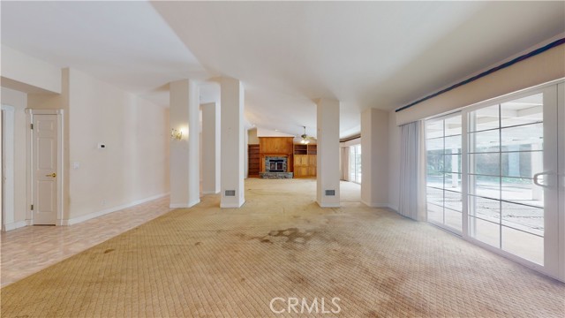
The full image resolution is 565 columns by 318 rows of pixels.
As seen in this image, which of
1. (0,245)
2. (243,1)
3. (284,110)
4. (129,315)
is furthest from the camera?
(284,110)

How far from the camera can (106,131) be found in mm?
4398

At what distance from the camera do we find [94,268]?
212cm

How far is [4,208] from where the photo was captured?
10.8 ft

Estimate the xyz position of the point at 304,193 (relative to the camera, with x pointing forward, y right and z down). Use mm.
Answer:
(6676, 731, 1179)

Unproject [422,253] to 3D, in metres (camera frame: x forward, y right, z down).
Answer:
(2.44, 1.73, 1.17)

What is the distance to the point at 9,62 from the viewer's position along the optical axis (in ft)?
9.66

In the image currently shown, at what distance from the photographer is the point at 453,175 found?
3291 millimetres

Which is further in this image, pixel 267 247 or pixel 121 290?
pixel 267 247

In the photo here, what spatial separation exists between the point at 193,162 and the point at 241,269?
3.61 metres

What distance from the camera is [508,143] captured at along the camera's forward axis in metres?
2.40

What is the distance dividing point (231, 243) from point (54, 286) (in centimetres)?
167

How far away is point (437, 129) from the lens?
3652mm

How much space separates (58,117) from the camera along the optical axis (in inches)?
143

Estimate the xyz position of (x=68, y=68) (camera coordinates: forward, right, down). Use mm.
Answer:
(3658, -3967, -1677)

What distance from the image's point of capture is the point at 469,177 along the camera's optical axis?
2.85 m

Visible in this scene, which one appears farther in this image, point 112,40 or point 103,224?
point 103,224

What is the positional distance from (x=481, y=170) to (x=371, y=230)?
172 cm

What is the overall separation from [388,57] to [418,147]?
6.11 ft

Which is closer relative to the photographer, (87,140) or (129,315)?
(129,315)

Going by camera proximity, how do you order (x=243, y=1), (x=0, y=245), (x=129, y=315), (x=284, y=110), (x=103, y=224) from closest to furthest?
1. (x=129, y=315)
2. (x=243, y=1)
3. (x=0, y=245)
4. (x=103, y=224)
5. (x=284, y=110)

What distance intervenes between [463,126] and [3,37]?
667 centimetres

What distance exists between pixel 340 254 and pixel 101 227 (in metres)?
4.02
